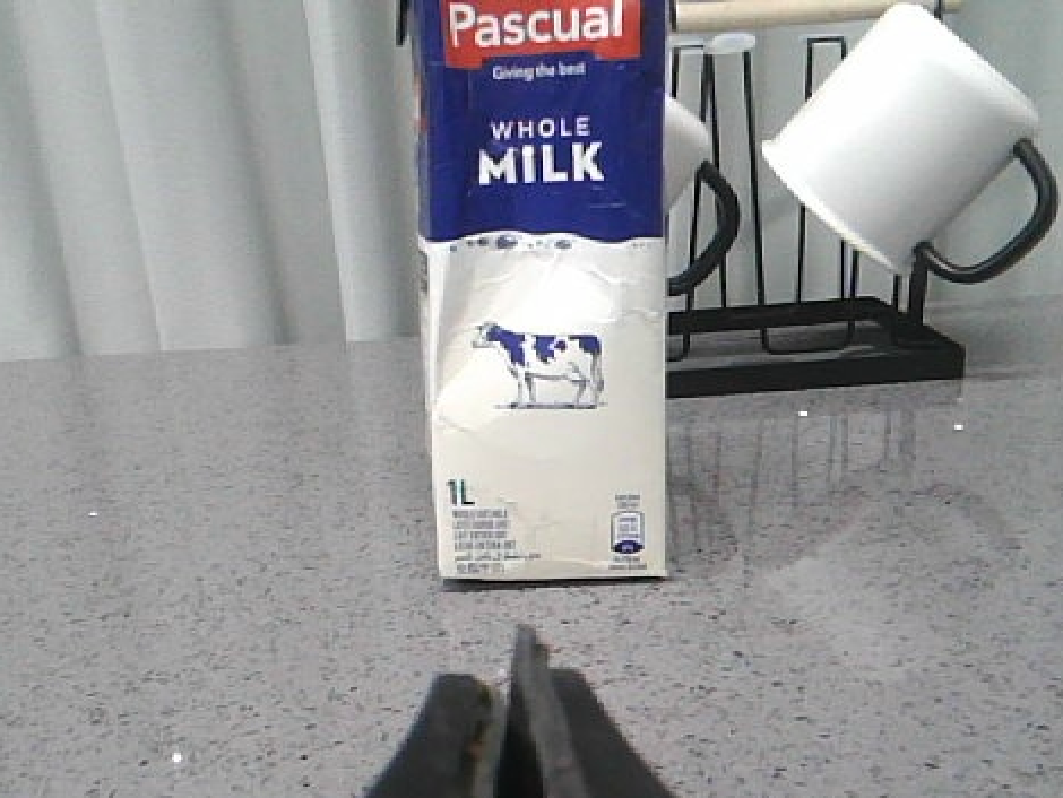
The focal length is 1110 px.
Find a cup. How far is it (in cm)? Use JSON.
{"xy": [914, 123], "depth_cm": 48.0}
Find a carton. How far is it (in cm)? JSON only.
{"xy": [541, 91], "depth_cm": 30.8}
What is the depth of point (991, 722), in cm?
28.0
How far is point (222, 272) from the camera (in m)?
0.70
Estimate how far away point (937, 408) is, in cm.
51.2
